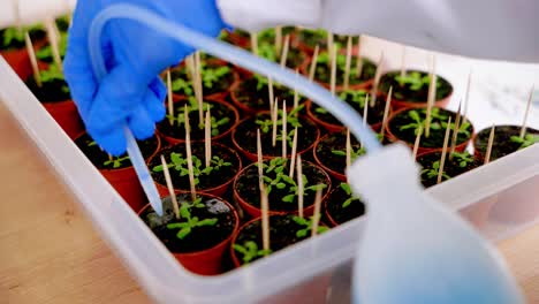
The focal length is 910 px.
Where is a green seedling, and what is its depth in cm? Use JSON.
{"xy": [196, 166], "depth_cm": 58.8}
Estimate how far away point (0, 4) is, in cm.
78.0
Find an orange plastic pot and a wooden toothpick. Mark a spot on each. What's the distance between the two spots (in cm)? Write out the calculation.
Orange plastic pot: pixel (209, 255), depth ≈ 50.9 cm
Wooden toothpick: pixel (189, 154), depth ≈ 53.0 cm
Gap in the image plane ≈ 5.8 cm
Depth gap = 53.0 - 50.9 = 2.1 cm
Distance = √(gap in the image plane² + depth gap²) = √(5.8² + 2.1²) = 6.2 cm
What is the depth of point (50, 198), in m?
0.58
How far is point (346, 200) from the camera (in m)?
0.55
